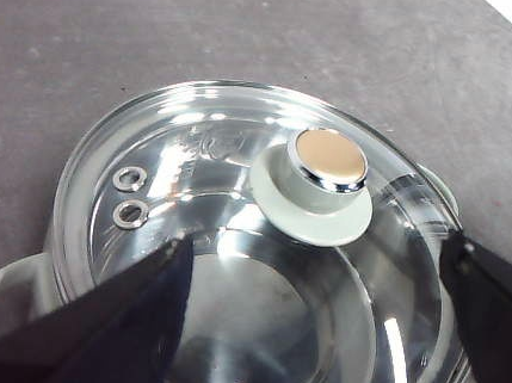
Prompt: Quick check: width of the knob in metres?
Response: 0.06 m

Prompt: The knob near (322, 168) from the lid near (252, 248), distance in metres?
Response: 0.17 m

